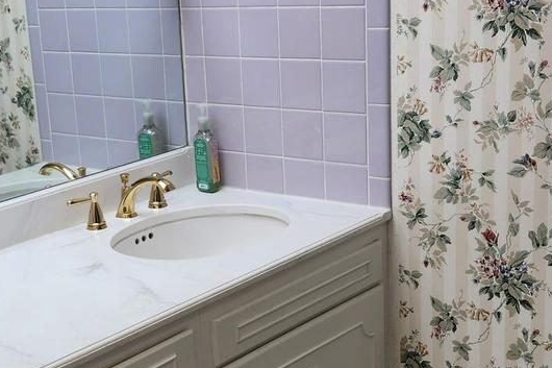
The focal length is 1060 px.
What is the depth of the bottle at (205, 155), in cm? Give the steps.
Edges: (202, 106), (210, 193)
Actual span ≈ 20.4 cm
Apparent span = √((210 - 202)² + (193 - 106)²) = 87 px
Distance from the camera = focal length × actual span / apparent span = 1060 × 20.4 / 87 = 248.6 cm
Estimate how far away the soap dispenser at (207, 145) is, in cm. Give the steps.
Edges: (201, 107), (210, 193)
Actual span ≈ 20.4 cm
Apparent span = √((210 - 201)² + (193 - 107)²) = 86 px
Distance from the camera = focal length × actual span / apparent span = 1060 × 20.4 / 86 = 251.4 cm
